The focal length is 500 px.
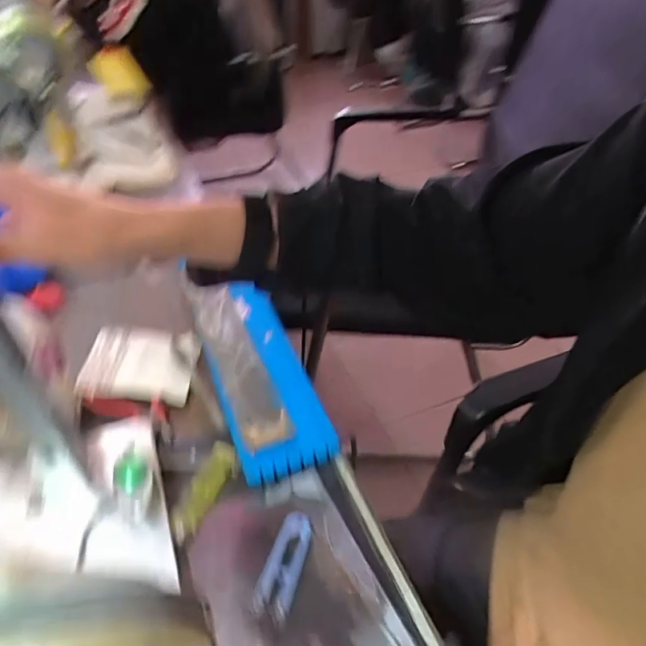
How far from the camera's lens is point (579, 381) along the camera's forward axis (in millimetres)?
321

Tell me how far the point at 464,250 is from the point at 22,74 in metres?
0.728

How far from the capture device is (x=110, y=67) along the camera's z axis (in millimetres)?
1107

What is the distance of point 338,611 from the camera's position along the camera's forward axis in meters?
0.336

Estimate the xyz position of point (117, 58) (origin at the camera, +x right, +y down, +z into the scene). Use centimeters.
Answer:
(-44.2, -56.7, 107.3)

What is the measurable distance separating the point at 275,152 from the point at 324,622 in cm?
183.9

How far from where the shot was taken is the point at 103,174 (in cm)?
80.6

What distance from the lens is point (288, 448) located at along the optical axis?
412 mm

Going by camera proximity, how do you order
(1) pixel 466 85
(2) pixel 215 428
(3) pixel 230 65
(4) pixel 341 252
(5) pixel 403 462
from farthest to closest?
1. (1) pixel 466 85
2. (3) pixel 230 65
3. (5) pixel 403 462
4. (2) pixel 215 428
5. (4) pixel 341 252

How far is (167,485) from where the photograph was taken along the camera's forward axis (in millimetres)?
400

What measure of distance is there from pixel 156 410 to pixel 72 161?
0.522m

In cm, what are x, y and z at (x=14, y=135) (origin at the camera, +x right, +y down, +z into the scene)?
(-43.9, -26.7, 71.1)

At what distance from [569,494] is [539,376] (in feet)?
0.506

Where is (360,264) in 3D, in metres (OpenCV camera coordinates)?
(0.031, -0.048, 0.410)

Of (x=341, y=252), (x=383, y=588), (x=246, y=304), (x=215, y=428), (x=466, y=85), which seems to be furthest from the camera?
(x=466, y=85)

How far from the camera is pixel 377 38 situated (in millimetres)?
2481

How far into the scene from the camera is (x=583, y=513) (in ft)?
1.215

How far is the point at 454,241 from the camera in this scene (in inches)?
14.74

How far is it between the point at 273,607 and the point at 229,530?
0.063m

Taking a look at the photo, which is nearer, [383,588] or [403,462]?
[383,588]

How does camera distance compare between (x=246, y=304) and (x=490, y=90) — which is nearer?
(x=246, y=304)

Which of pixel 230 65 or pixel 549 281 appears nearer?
pixel 549 281

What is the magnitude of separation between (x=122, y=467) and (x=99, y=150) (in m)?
0.686
